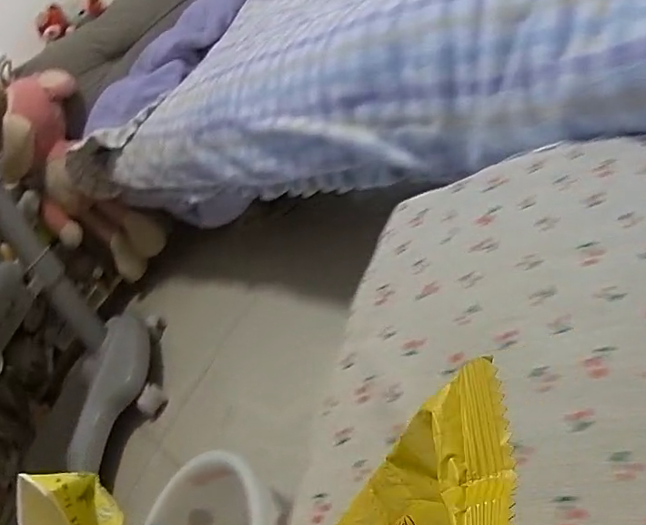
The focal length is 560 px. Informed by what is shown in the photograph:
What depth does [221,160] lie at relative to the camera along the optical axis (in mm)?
954

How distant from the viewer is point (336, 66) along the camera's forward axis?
634 mm

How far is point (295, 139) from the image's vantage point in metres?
0.742

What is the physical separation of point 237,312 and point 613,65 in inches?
39.39

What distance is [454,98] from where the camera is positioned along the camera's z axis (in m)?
0.508

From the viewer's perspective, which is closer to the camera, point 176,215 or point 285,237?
point 285,237

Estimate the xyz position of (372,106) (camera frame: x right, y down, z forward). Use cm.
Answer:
(4.5, -17.4, 60.7)

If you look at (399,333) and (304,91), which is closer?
(399,333)

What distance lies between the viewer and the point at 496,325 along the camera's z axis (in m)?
0.302

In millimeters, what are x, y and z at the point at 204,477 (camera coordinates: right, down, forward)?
(-99, 158, 410)

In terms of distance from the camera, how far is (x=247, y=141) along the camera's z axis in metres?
0.860

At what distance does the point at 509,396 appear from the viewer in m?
0.265

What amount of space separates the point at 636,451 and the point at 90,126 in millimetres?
1487

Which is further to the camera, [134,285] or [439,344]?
[134,285]

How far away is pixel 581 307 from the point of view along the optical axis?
27.5 centimetres

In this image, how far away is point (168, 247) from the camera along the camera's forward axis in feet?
5.762

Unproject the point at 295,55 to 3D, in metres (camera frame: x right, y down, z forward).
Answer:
(-0.051, -0.278, 0.719)

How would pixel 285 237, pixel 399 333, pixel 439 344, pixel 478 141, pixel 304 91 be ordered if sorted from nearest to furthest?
pixel 439 344 < pixel 399 333 < pixel 478 141 < pixel 304 91 < pixel 285 237

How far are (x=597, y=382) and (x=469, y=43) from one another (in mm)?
356

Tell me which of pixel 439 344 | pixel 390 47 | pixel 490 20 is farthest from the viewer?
pixel 390 47

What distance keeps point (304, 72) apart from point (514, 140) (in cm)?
33.1

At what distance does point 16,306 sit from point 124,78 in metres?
0.716

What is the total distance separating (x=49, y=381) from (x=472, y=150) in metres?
1.541
